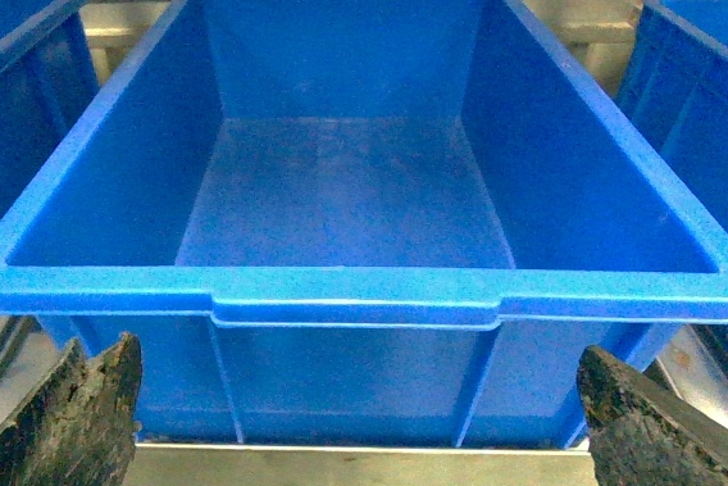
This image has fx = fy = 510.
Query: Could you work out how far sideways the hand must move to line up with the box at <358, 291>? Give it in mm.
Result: right: 9mm
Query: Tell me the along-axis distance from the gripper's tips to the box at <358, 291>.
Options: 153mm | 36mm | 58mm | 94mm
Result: 94mm
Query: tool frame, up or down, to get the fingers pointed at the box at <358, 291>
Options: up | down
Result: down
